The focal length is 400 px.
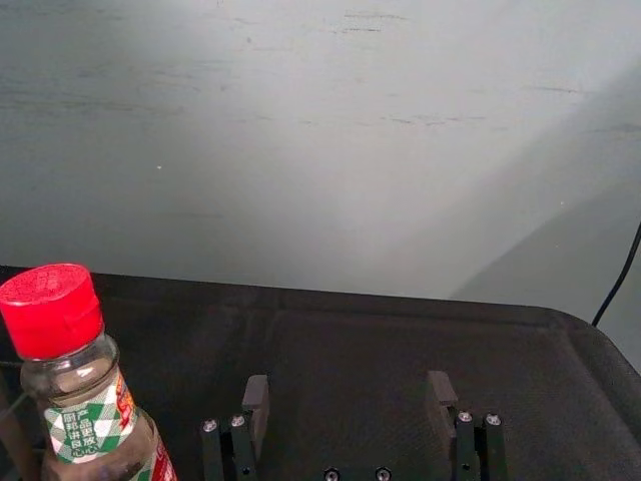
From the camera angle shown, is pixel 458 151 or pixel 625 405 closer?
pixel 625 405

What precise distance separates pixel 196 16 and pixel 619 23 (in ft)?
1.984

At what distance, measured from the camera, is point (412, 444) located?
0.282 meters

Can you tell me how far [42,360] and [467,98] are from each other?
2.049 feet

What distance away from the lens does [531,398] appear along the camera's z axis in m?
0.320

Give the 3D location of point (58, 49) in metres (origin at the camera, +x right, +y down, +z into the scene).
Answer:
(-0.420, -0.308, 0.628)

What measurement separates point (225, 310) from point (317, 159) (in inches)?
13.88

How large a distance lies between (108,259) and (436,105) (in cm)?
68.6

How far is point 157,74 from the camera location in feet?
2.067

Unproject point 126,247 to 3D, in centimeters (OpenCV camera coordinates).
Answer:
(-38.5, 1.1, 78.2)

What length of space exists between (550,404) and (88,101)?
0.766 meters

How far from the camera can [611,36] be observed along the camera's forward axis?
0.554 m

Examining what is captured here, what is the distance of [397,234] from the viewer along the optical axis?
716mm

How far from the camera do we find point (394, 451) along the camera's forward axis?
0.277m

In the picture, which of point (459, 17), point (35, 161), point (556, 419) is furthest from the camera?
point (35, 161)

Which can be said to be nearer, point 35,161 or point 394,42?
point 394,42

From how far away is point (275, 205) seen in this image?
0.712 meters

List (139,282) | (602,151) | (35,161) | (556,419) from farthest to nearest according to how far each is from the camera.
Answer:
1. (35,161)
2. (602,151)
3. (139,282)
4. (556,419)

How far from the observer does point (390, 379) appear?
330 mm

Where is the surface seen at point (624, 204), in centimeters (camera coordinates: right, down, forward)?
(51.2, -6.1, 65.7)

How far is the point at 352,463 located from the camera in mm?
269

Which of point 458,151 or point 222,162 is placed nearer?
point 458,151

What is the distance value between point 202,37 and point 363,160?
1.030 ft
